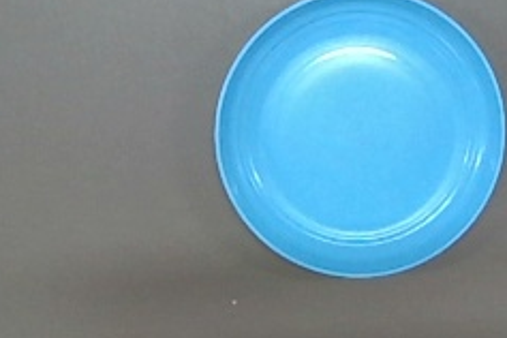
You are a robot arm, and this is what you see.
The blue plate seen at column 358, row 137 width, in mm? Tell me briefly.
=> My estimate is 197 millimetres.
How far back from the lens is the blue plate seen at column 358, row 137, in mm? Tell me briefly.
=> It's about 579 millimetres away.
